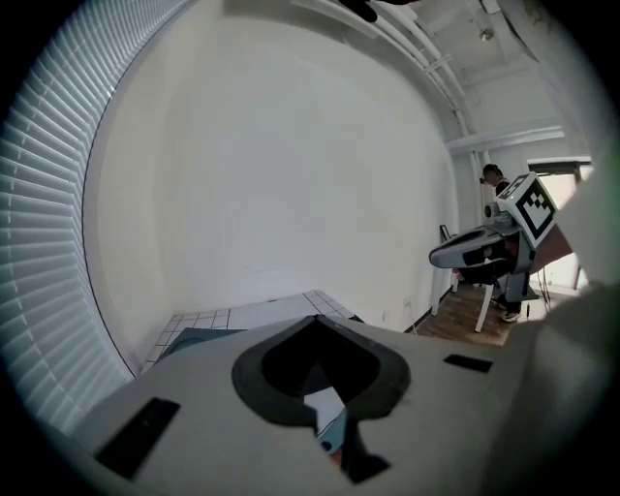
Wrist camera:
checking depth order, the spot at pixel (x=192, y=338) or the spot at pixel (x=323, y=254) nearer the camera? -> The spot at pixel (x=192, y=338).
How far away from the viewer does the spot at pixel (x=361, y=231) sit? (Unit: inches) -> 27.9 inches.
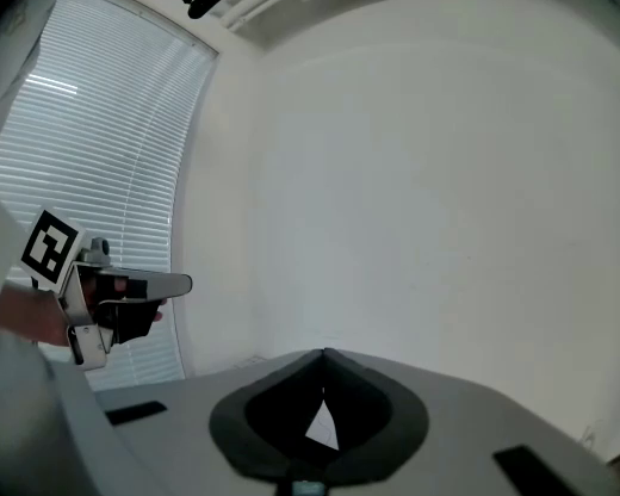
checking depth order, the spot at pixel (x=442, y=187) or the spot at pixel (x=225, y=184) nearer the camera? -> The spot at pixel (x=442, y=187).
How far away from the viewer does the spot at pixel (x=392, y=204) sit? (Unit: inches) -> 17.6 inches.
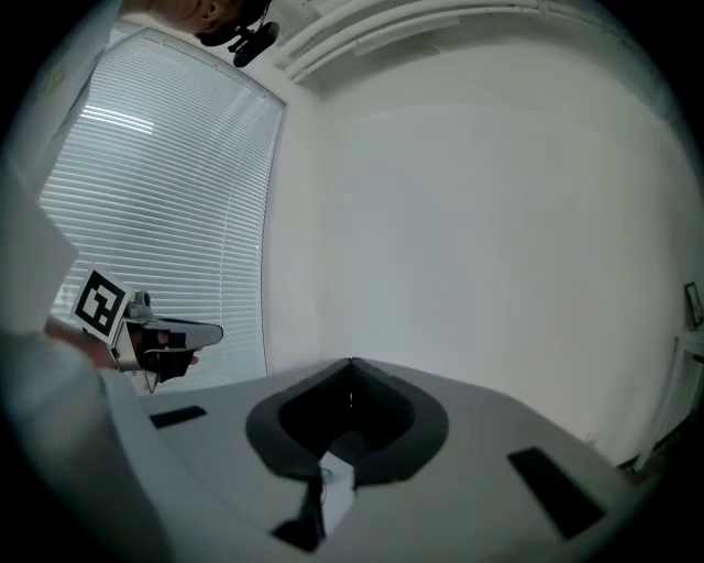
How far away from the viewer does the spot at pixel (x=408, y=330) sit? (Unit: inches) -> 23.2 inches.
